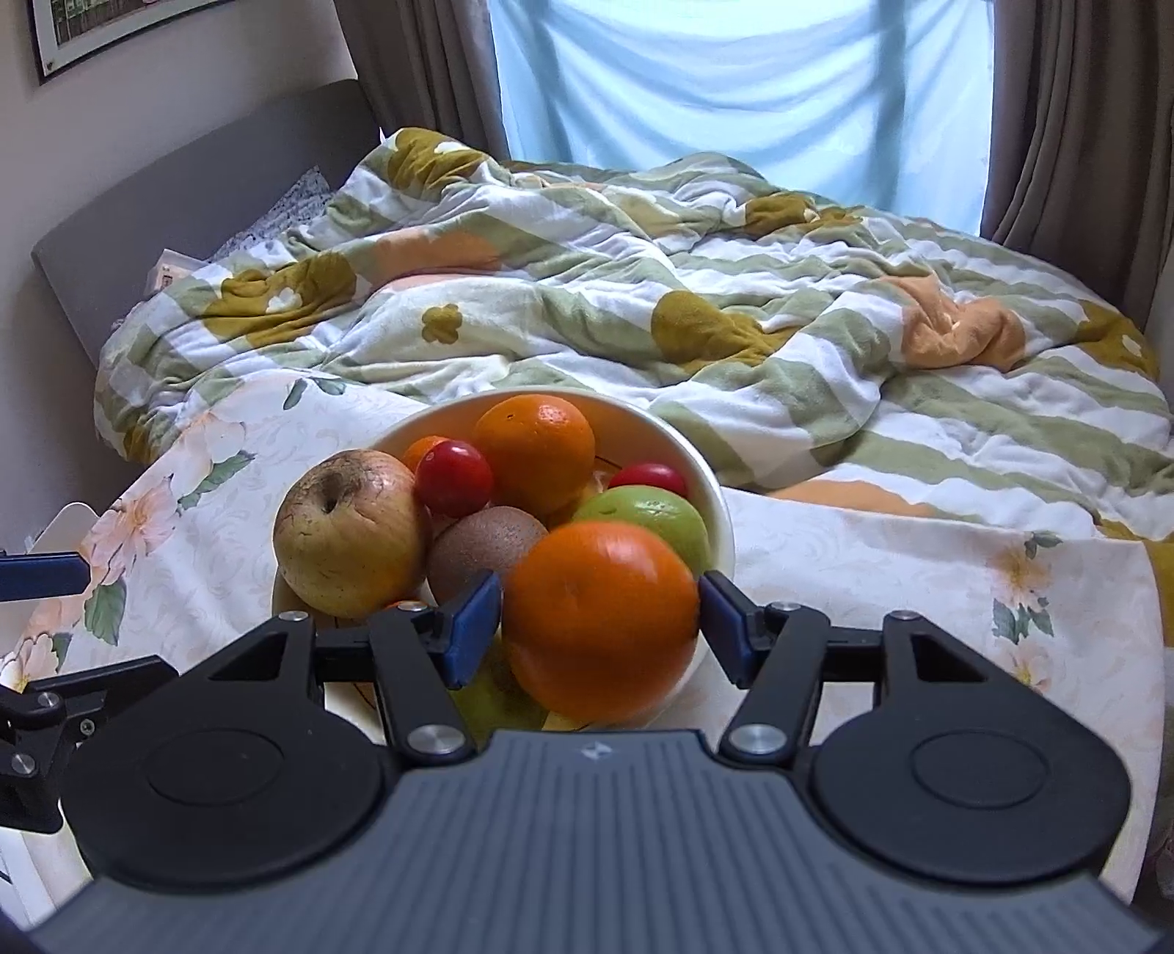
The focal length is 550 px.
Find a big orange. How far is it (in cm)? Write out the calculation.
Pixel: (536, 442)
Edge pixels: (515, 395), (560, 507)
Span in pixels = √((560 − 515)² + (507 − 395)²) = 121 px
True span ≈ 5.5 cm
Distance from the camera = focal length × true span / span in pixels = 550 × 5.5 / 121 = 25.0 cm
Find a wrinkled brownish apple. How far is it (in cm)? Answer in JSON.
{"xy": [352, 531], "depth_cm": 18.9}
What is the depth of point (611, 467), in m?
0.269
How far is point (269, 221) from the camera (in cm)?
111.0
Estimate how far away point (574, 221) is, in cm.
84.4
